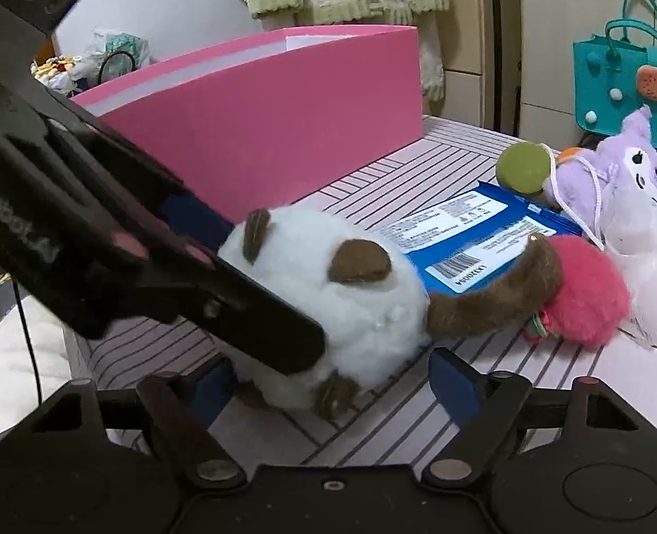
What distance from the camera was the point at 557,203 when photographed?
0.681 feet

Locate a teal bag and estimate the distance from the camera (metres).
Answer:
(640, 81), 0.486 metres

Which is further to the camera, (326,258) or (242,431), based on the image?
(242,431)

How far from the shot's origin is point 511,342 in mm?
158

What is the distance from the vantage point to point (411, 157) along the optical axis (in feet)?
1.051

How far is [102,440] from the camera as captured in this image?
0.206ft

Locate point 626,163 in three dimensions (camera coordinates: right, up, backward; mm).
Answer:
(187, 65, -189)

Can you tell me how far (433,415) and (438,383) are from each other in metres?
0.024

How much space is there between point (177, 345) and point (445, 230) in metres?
0.151

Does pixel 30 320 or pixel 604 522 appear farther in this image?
pixel 30 320

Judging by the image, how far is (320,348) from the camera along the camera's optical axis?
106mm

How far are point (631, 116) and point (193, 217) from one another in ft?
0.935

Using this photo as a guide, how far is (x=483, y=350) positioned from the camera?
15.8cm

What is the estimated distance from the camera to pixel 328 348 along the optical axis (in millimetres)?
116

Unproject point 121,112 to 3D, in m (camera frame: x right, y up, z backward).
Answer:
(-0.107, 0.079, -0.172)

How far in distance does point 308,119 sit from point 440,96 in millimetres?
1051

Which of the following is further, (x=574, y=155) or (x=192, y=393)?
(x=574, y=155)

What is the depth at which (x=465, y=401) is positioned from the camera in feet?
0.345
